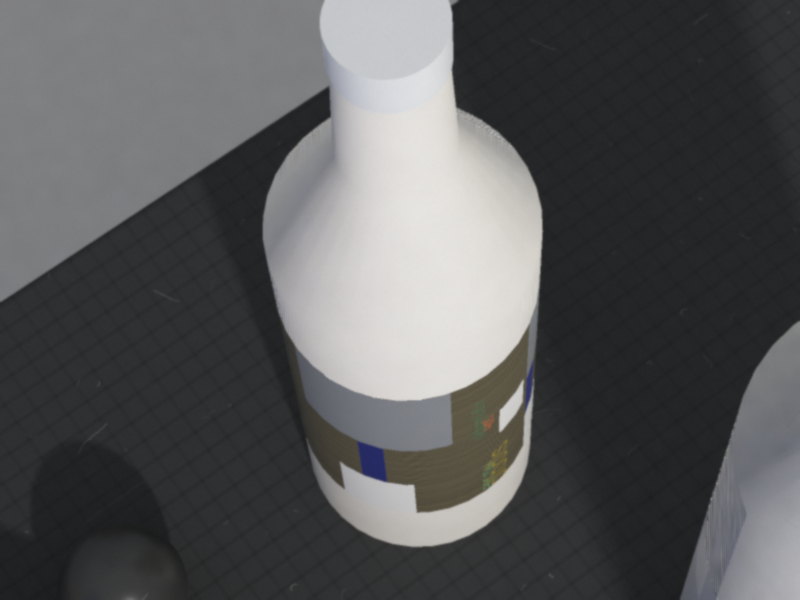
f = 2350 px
- camera-to-spot at (439,320) distance: 616 mm
- camera depth of the bottle @ (406,283): 605 mm
- depth order the spot at (353,417) vs the spot at (384,162) - farther: the spot at (353,417)
- farther target (the spot at (275,34), the spot at (202,368)): the spot at (275,34)
